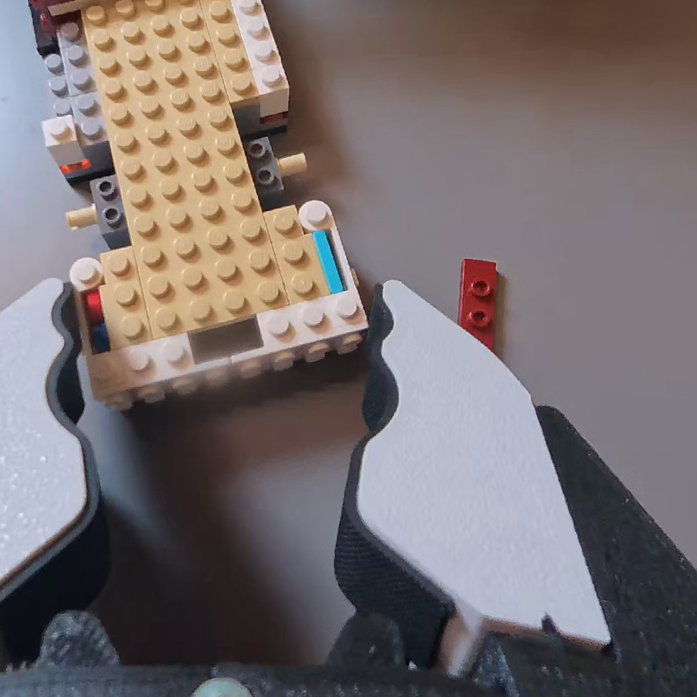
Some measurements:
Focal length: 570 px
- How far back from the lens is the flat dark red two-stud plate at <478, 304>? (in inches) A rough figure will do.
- It's roughly 6 inches from the lens.
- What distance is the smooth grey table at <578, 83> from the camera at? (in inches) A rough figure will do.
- Approximately 7 inches.
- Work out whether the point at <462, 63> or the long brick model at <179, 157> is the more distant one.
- The point at <462, 63> lies farther out.
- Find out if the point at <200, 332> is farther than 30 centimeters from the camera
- no
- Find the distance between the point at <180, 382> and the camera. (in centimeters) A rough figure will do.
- It's 12 centimeters away.
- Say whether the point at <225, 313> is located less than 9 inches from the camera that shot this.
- yes
